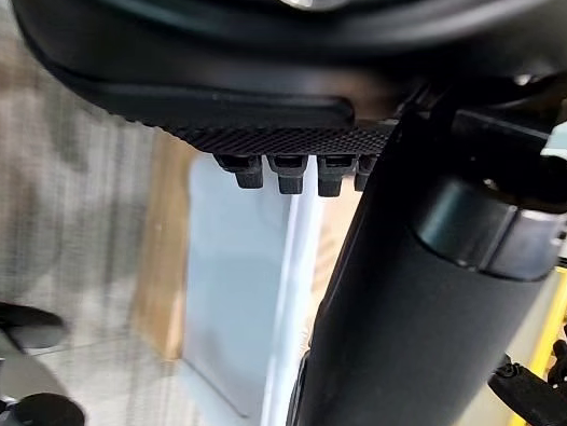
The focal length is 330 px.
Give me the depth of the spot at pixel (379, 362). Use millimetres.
Looks like 64mm.

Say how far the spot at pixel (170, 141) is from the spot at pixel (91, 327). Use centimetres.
approx 39.7cm

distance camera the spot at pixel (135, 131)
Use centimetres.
The spot at pixel (135, 131) sits about 64.1cm away.

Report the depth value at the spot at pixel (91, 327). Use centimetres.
Roughly 67.8cm.

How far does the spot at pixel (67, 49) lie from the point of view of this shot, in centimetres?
About 5.3cm.

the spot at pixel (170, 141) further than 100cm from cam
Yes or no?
No.

